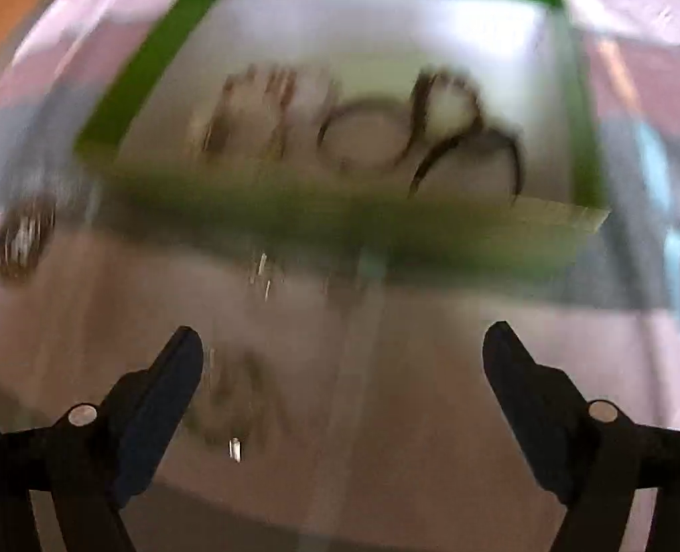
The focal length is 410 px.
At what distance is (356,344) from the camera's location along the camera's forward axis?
204mm

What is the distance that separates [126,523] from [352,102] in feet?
0.986

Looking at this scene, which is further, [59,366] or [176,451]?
[59,366]

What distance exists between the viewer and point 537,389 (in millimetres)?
83

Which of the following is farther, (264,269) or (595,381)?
(264,269)

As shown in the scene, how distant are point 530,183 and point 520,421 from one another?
0.170 m

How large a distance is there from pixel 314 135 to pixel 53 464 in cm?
23.6

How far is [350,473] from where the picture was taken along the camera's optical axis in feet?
0.593

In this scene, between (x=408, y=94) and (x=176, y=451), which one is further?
(x=408, y=94)

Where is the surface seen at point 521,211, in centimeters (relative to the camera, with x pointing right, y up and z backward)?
(6.8, 2.3, -14.3)

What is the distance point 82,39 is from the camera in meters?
0.368

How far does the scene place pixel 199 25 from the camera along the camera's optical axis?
270 millimetres

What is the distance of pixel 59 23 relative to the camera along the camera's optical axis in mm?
412

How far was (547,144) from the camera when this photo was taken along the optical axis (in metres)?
0.219

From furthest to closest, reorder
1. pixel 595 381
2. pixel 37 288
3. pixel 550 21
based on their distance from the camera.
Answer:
pixel 37 288 > pixel 550 21 > pixel 595 381

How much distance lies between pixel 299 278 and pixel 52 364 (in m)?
0.180

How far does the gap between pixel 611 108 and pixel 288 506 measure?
0.317m

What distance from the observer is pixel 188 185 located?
0.642 ft

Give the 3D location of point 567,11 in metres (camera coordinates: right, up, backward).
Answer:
(0.133, 0.148, -0.174)

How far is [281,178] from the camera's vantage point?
167 mm

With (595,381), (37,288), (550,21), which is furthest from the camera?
(37,288)

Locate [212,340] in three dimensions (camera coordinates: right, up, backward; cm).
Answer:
(-6.8, -3.6, -21.5)

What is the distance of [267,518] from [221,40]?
0.345 m
